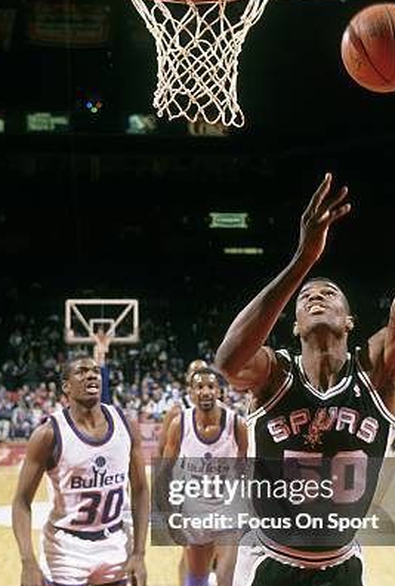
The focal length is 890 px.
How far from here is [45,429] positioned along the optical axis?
3835 millimetres

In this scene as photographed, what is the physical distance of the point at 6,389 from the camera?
20.7m

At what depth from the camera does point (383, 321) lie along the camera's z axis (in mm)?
21439

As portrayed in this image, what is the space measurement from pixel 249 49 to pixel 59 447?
20.5 m

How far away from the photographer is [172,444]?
5.41m

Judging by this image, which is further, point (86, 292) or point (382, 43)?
point (86, 292)

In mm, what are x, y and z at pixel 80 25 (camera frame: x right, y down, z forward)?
(-2435, -5557, 19113)

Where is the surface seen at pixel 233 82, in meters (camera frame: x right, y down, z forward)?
(0.18, -1.08, 4.67)

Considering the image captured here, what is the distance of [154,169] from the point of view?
25671 mm

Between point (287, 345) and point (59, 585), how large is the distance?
757 inches

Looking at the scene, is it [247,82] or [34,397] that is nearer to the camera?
[34,397]

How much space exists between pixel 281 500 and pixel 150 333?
20.5 metres

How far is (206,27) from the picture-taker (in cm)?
452

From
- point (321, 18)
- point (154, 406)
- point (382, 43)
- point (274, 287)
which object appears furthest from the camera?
point (321, 18)

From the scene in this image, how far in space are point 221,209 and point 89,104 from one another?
15.4 ft

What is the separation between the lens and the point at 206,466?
5.40 m

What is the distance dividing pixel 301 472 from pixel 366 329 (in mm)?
18388

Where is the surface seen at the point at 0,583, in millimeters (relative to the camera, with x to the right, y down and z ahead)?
(-1602, 2363, 7168)

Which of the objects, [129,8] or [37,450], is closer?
[37,450]

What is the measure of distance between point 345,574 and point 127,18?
1978cm

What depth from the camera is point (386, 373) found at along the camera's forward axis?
3264 mm

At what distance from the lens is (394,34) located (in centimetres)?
378

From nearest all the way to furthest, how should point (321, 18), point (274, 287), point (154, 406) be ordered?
point (274, 287) < point (154, 406) < point (321, 18)
